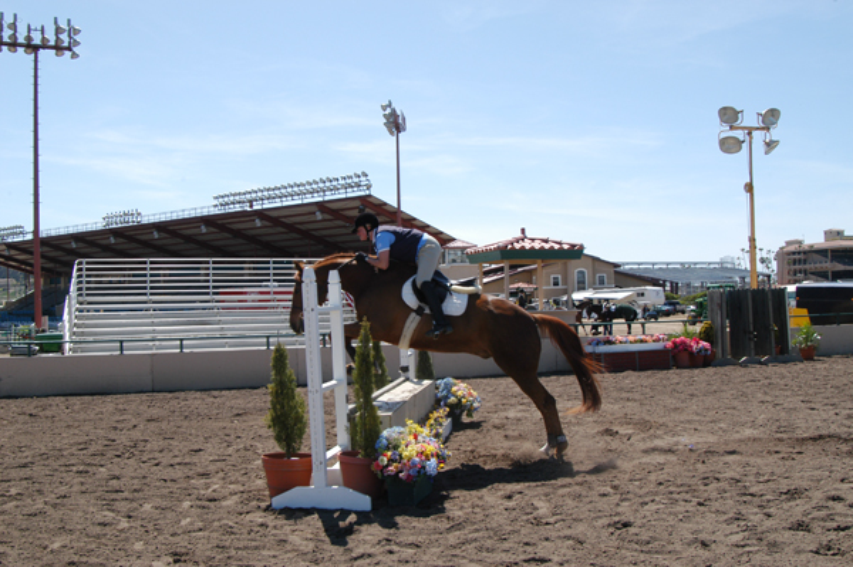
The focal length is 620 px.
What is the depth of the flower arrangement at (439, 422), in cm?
574.2
